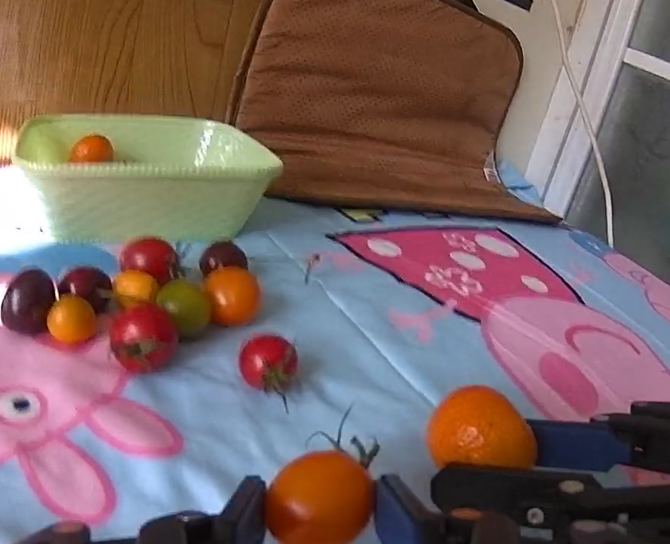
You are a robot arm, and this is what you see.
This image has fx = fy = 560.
Camera-wise, the spot at pixel (x=643, y=40) or the spot at pixel (x=263, y=329), which is closer?
(A) the spot at pixel (x=263, y=329) (B) the spot at pixel (x=643, y=40)
(A) the spot at pixel (x=263, y=329)
Which of the spot at pixel (x=40, y=363) and the spot at pixel (x=216, y=24) is at the greater distance from the camera?
(A) the spot at pixel (x=216, y=24) (B) the spot at pixel (x=40, y=363)
(A) the spot at pixel (x=216, y=24)
Depth estimate for the spot at pixel (x=476, y=48), please.
(A) 0.652 m (B) 0.390 m (C) 1.089 m
(A) 0.652 m
